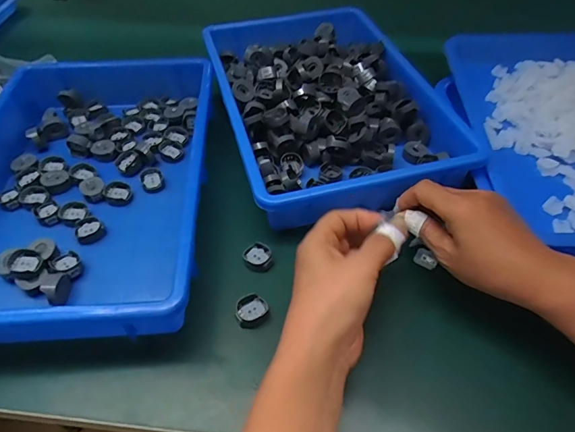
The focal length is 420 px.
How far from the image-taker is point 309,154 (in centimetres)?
49.6

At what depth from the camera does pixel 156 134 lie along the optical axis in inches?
20.86

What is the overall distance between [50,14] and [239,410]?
86.6 centimetres

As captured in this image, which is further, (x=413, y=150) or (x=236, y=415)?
(x=413, y=150)

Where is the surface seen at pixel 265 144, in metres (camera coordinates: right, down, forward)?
(-0.026, -0.083, 0.494)

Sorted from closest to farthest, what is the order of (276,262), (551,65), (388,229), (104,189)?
(388,229), (276,262), (104,189), (551,65)

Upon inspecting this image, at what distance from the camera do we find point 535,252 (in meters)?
0.321

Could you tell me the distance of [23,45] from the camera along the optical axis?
2.623ft

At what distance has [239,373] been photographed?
342mm

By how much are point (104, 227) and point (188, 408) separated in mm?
209

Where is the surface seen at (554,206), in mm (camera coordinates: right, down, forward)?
(279, -10, 440)

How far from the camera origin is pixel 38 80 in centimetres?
55.6

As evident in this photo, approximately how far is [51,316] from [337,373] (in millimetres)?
213

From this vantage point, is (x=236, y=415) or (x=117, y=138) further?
(x=117, y=138)

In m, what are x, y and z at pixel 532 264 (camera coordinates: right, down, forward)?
(0.183, 0.036, 0.315)

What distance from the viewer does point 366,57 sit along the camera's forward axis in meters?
0.555

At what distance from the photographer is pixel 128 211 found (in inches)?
17.93

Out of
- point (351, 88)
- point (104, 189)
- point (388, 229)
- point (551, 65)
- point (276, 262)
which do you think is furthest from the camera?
point (551, 65)

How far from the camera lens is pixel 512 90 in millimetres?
527

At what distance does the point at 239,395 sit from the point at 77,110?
0.432 meters

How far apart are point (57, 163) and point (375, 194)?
0.368 metres

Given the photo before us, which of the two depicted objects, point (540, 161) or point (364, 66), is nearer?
point (540, 161)

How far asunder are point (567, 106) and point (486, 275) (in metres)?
0.301
